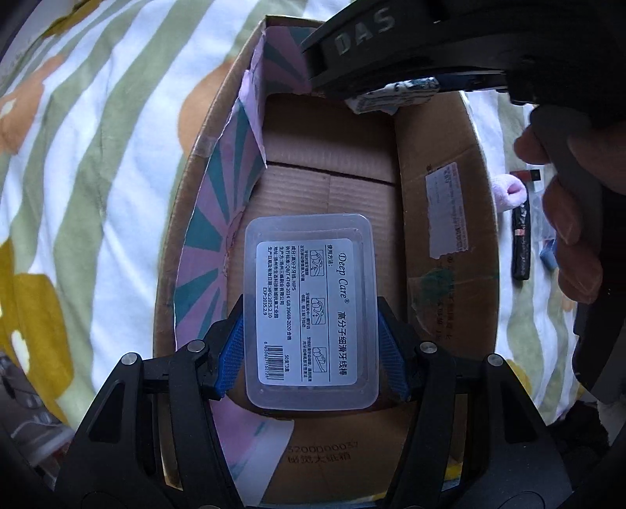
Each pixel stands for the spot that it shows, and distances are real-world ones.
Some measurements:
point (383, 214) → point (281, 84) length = 6.4 inches
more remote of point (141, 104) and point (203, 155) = Point (141, 104)
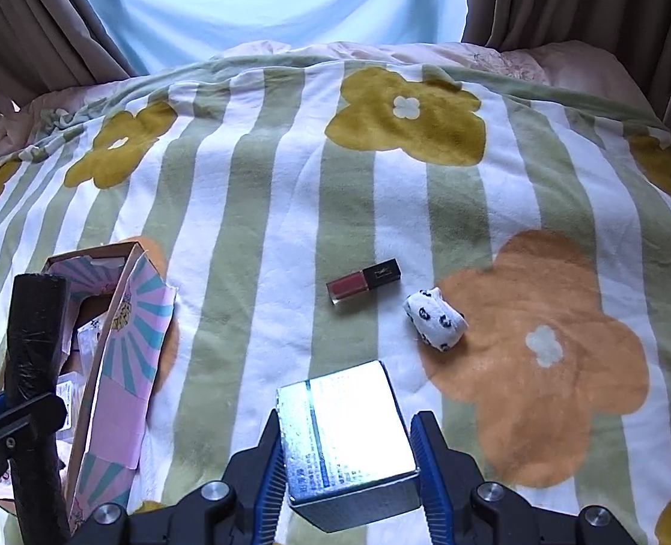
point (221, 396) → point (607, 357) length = 17.0 inches
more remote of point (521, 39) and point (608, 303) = Point (521, 39)
